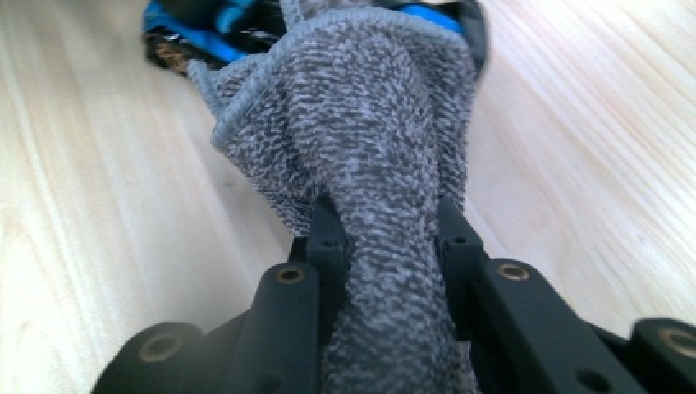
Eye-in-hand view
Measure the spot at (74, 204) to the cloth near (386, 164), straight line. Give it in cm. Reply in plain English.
Somewhere around 13.0 cm.
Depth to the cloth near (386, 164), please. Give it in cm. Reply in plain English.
7.9 cm from the camera.
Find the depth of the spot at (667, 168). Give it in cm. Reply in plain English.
The depth is 15.1 cm.
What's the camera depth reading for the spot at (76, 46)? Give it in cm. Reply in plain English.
17.1 cm from the camera.
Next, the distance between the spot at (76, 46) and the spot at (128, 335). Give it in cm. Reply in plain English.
Somewhere around 14.1 cm.
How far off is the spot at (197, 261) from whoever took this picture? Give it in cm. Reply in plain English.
Around 13.1 cm.
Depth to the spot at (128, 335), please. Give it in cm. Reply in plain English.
It's roughly 12.0 cm from the lens.
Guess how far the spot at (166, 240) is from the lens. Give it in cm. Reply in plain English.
I'd estimate 13.4 cm.
